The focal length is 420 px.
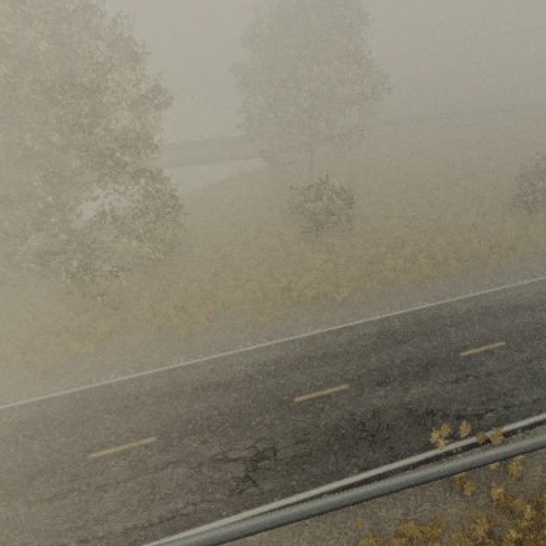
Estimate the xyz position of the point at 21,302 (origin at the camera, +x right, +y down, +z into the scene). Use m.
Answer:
(-13.57, 1.70, 23.71)

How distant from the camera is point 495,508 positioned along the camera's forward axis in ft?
38.7

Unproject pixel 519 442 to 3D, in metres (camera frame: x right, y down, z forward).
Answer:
(1.34, 0.92, 2.09)

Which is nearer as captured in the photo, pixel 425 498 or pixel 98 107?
pixel 425 498

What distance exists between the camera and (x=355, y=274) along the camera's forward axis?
22949 millimetres

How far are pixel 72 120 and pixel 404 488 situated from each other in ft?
62.8

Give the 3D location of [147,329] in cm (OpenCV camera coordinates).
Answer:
(-601, 282, 2058)

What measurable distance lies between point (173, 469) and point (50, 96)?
14390 mm

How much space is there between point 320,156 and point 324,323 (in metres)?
23.9

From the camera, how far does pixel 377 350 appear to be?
1761 centimetres

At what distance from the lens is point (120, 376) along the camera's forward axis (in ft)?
59.0

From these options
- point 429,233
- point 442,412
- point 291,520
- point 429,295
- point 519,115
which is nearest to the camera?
point 291,520

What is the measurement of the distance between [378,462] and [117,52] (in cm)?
1900

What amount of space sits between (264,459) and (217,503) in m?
2.01

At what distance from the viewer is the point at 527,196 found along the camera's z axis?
2705 centimetres

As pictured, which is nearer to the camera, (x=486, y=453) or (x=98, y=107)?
(x=486, y=453)

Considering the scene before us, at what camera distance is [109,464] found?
1413 centimetres

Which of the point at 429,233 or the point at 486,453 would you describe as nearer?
the point at 486,453

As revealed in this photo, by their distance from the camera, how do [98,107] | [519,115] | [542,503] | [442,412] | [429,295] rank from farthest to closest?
[519,115]
[429,295]
[98,107]
[442,412]
[542,503]

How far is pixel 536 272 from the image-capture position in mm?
21995

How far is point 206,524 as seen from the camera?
40.0 feet
